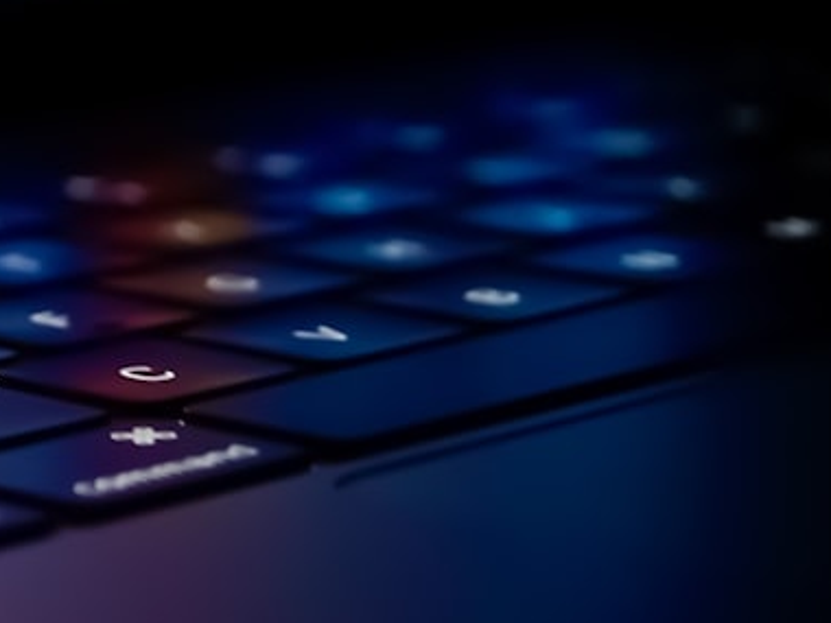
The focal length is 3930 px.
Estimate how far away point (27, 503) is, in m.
0.288
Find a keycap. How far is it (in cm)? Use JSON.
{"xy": [484, 372], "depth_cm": 32.3}
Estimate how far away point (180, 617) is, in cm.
26.7
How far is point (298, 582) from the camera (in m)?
0.274
